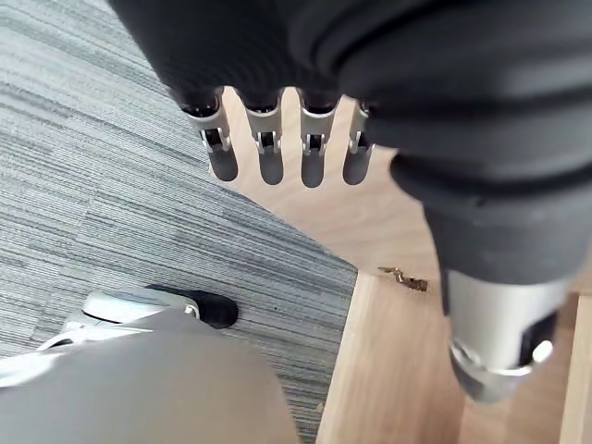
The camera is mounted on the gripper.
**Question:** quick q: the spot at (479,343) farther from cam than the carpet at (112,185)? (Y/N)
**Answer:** N

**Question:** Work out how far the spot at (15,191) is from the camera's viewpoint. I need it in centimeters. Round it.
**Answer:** approx. 49 cm

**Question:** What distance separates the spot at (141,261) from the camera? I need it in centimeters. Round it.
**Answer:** approx. 55 cm

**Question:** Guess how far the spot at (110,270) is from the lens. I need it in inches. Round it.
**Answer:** approx. 21 in

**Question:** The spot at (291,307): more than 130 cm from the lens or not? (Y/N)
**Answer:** N

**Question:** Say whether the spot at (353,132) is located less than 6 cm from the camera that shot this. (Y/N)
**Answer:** N

